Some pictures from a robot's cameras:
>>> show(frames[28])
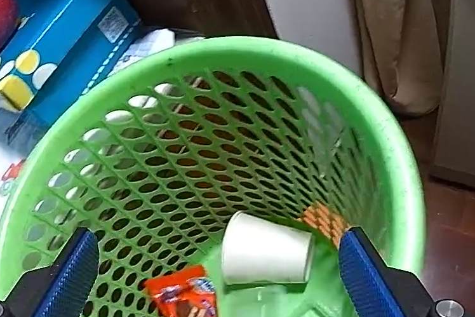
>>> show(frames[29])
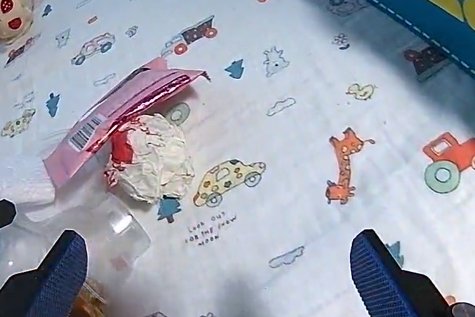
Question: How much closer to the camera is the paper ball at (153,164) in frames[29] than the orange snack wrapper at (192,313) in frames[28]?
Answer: 124 millimetres

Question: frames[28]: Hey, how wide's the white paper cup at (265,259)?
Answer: 88 millimetres

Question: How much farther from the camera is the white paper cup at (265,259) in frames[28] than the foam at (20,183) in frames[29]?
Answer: 106 millimetres

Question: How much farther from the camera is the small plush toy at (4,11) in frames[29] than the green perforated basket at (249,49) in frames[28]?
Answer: 166 millimetres

